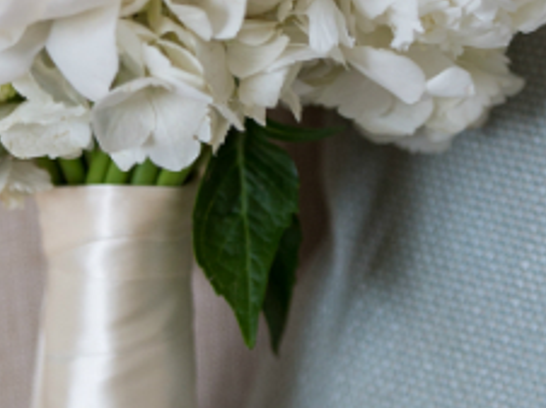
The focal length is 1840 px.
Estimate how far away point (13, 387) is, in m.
0.695
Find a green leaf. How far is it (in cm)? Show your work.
Position in the image: (245, 220)
Edges: (247, 344), (252, 121)
Size in the image = sqrt((252 - 247)^2 + (344 - 121)^2) = 223 px
Real size: about 6.5 cm
Distance from the camera = focal length * real size / size in the image = 1840 * 6.5 / 223 = 53.6 cm
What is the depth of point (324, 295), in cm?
64.6
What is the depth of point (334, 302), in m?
0.640
